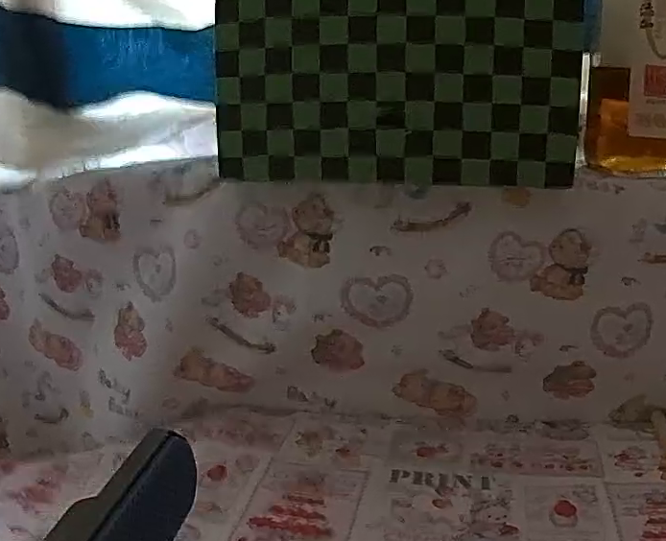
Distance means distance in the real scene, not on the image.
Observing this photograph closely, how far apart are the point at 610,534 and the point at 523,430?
9.7 centimetres

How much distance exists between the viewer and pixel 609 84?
0.907 feet

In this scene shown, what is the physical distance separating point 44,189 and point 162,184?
0.283 ft

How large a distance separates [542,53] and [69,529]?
0.816 feet

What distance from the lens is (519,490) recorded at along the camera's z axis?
267 millimetres

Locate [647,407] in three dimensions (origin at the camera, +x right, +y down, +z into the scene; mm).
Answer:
(181, 82, 303)

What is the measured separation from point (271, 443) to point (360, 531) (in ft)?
0.285

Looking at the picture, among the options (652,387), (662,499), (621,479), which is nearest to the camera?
(662,499)

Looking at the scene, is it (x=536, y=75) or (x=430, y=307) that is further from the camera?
(x=430, y=307)

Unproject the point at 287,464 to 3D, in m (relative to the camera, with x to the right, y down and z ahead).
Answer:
(-0.026, 0.102, 0.300)

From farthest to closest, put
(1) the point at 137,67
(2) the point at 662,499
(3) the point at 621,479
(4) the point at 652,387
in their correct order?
(1) the point at 137,67 → (4) the point at 652,387 → (3) the point at 621,479 → (2) the point at 662,499

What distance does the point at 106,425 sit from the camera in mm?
369

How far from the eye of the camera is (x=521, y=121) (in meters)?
0.252

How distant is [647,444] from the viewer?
0.287 m

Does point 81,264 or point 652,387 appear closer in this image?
point 652,387

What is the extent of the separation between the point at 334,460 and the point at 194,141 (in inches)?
8.10

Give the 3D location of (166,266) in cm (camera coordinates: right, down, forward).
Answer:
(-9.6, -0.2, 32.9)

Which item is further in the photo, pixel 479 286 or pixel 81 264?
pixel 81 264

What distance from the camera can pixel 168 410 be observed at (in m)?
0.353

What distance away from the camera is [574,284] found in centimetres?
28.6

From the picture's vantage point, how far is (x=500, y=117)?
0.253m

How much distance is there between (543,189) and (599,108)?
0.202 ft

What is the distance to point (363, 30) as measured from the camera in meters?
0.250
